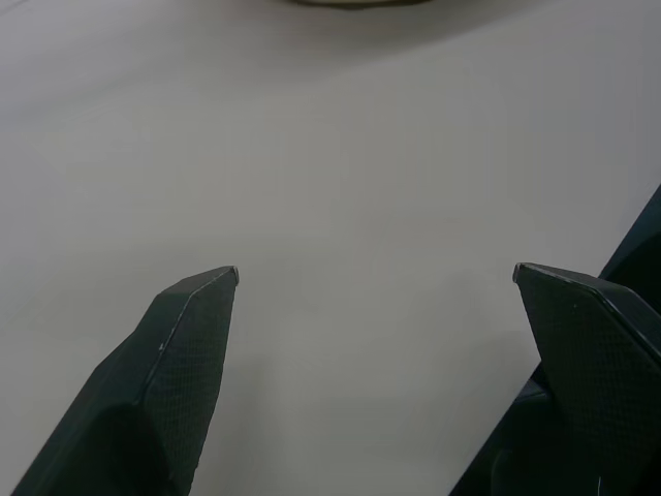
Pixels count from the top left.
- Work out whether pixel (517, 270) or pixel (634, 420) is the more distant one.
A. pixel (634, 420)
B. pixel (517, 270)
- B
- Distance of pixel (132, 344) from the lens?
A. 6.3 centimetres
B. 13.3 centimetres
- A
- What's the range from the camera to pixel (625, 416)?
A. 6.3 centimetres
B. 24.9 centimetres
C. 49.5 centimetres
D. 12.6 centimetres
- A
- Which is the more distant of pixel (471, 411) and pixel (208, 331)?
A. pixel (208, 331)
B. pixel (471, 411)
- B
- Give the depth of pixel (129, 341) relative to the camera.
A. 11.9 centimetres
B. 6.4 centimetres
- B
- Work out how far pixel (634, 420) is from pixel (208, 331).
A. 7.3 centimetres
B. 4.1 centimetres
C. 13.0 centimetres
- A
